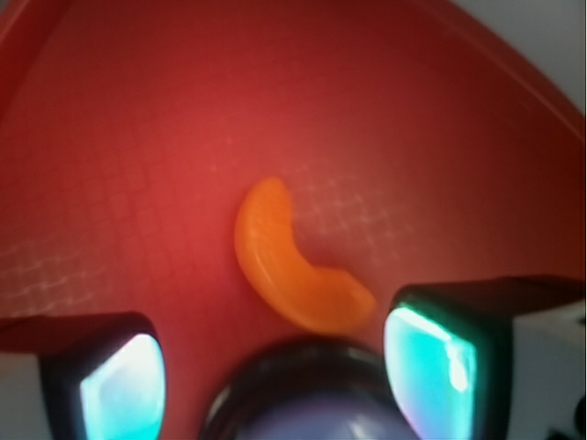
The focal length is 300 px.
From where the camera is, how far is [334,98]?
11.2cm

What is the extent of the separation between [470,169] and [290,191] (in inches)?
2.84

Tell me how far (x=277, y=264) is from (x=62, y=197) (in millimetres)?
81

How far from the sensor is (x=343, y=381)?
0.09m

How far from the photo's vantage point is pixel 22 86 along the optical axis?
4.08 inches

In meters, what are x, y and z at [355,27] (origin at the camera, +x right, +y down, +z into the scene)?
(0.029, -0.076, 0.112)

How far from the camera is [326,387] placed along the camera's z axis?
0.293 feet

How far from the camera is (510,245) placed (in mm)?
116

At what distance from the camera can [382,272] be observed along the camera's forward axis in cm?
11.2

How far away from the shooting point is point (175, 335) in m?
0.11

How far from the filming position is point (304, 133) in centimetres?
11.2

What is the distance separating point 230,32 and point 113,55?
4.4 centimetres

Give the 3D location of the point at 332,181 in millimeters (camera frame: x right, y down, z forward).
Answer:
(20, -16, 112)

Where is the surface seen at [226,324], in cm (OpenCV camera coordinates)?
(-1.9, 3.6, 10.8)

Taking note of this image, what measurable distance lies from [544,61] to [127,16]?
16.6 cm

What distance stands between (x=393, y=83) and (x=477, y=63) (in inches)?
1.34

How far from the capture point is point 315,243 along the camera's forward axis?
110 mm

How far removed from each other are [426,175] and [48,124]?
143 millimetres
